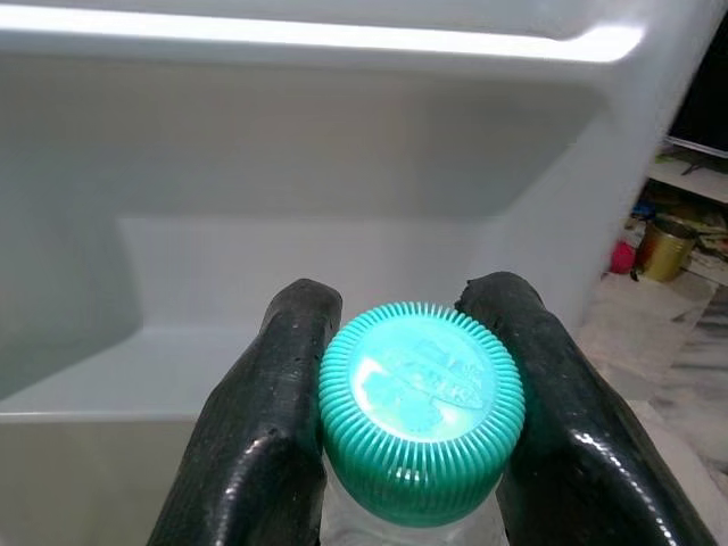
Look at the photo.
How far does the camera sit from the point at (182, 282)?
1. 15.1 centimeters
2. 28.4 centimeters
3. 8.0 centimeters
2.
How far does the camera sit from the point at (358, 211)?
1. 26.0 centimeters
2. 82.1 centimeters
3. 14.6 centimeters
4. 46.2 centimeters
1.
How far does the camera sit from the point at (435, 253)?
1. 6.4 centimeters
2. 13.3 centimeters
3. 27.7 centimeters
3.
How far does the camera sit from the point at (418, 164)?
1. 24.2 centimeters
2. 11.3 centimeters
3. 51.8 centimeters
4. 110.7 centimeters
1.
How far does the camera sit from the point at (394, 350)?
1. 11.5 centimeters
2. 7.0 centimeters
2.
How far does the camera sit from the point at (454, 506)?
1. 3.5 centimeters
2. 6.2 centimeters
2.
